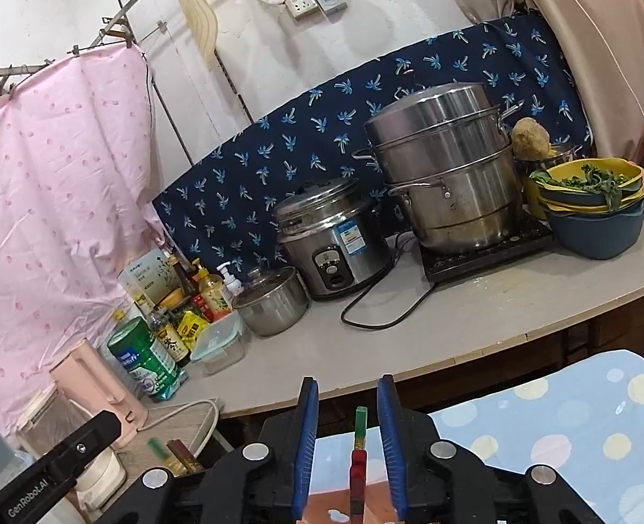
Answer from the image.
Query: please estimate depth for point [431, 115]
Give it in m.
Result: roughly 0.517 metres
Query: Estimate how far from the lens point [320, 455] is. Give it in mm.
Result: roughly 425 millimetres
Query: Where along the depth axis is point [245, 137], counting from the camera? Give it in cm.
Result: roughly 97.1 centimetres
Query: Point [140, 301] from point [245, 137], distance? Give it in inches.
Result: roughly 22.8 inches
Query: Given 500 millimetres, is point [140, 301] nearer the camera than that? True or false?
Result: false
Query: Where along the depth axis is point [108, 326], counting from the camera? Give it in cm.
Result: roughly 82.8 centimetres
